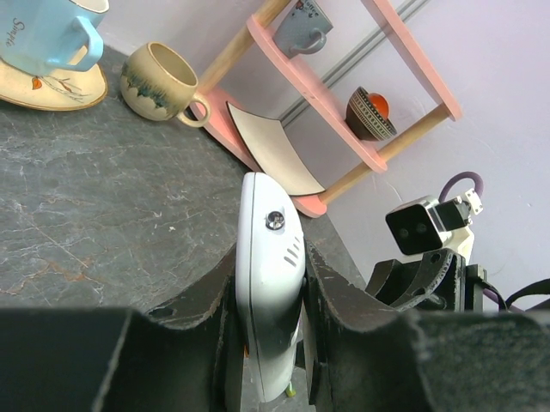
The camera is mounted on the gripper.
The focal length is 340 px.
- Quick one: depth of the remote control at pixel (268, 257)?
- 8.9 centimetres
- More than 10 centimetres between the camera and point (25, 20)? Reply YES or NO.
- YES
- Is point (51, 96) nearer to the camera than point (508, 257), or the other way round?
- point (51, 96)
- How far off is point (524, 55) from whoever took this picture?
- 68.3 centimetres
- Find which of point (177, 108) and point (10, 258) lies farther from the camera.
- point (177, 108)
- Find the depth of point (381, 51).
- 84.6 centimetres
